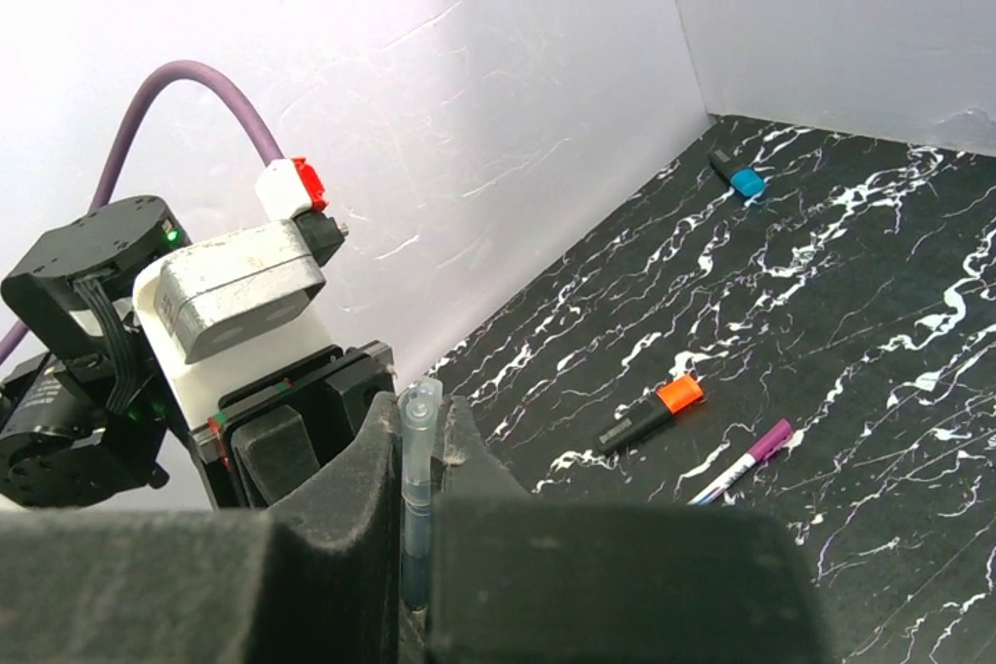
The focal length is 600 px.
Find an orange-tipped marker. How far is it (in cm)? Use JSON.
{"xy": [653, 411], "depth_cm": 55.6}
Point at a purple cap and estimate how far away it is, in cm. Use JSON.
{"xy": [769, 441], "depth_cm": 48.2}
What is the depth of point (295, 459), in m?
0.196
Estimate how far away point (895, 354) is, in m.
0.486
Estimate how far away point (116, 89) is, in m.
0.533
